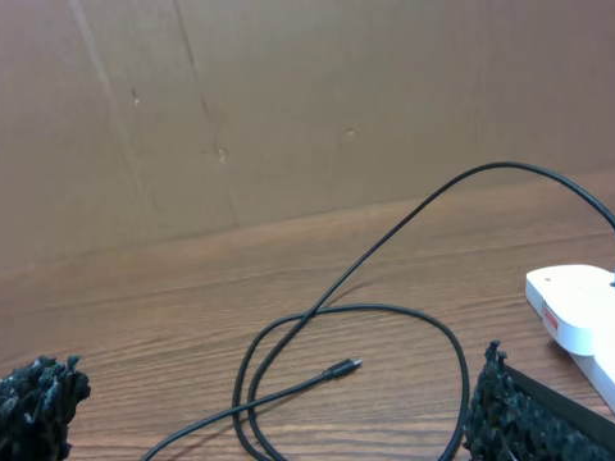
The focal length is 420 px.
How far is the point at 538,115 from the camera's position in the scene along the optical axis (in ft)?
1.86

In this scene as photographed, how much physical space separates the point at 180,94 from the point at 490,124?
429 mm

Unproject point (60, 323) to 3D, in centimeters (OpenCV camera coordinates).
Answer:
(-31.1, 11.7, 50.1)

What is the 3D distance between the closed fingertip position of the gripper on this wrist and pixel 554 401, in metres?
0.05

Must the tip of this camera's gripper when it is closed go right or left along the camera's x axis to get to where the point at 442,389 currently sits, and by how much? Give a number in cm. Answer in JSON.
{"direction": "right", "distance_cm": 10.5}

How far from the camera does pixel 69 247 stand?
0.69 m

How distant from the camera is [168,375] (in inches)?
14.94

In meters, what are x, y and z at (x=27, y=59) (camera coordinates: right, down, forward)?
(-0.405, -0.248, 0.567)

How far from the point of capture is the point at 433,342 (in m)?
0.36

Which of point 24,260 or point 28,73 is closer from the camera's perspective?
point 28,73

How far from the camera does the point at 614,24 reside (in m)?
0.52

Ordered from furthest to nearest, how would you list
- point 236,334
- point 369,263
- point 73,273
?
point 73,273 → point 369,263 → point 236,334

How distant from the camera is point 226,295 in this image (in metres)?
0.49

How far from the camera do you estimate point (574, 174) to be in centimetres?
58.5

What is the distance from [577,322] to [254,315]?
282 millimetres

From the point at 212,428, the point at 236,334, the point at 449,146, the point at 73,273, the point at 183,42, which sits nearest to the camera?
the point at 212,428

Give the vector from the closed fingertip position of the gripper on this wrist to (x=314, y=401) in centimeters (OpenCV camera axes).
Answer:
(1.2, 9.8, 22.9)

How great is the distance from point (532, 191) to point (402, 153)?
0.17m

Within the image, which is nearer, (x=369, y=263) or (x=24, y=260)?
(x=369, y=263)

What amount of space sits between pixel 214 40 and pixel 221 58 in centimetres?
2.4

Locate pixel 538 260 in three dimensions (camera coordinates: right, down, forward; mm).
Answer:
(229, 30, 430)

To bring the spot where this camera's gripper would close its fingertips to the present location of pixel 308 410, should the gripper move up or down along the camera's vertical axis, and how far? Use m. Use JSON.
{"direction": "down", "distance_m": 0.102}

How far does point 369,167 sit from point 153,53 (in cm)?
34.3

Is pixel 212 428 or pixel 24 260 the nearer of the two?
pixel 212 428

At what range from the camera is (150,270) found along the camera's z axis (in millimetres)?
583

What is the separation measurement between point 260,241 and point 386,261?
19.5cm

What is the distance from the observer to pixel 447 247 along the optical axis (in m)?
0.48
